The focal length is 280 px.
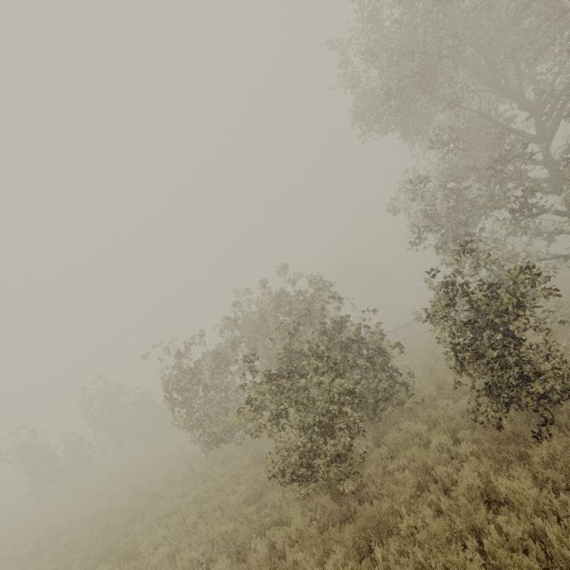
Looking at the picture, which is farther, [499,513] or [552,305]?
[552,305]

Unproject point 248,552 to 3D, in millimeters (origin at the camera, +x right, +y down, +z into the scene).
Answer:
(-808, 5851, 6230)

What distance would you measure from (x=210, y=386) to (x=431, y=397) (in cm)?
863

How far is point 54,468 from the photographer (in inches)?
848

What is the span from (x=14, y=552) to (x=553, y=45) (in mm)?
29127

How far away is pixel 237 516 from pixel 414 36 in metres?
18.0

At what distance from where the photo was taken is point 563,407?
22.0 feet

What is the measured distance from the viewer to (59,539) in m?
11.1

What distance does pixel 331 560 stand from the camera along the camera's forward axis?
16.0ft

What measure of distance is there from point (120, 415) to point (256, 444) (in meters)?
18.4

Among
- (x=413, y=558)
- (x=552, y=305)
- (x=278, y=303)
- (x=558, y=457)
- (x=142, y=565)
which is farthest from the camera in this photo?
(x=552, y=305)

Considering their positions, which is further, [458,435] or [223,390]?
[223,390]

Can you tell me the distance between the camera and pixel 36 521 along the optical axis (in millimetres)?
14773

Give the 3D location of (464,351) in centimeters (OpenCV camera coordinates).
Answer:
(397, 147, 630)

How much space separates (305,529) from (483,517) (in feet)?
11.9

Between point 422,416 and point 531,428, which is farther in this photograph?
point 422,416

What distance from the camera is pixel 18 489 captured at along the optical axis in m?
29.4

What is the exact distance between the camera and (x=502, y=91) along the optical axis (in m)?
12.9

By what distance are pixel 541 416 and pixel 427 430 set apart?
3499 mm

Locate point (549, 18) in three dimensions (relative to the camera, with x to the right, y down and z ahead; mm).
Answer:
(8810, -8899, 9508)

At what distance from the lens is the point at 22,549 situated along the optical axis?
11.2 meters

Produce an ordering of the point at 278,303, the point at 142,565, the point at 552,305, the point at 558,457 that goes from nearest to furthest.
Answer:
the point at 558,457 < the point at 142,565 < the point at 278,303 < the point at 552,305
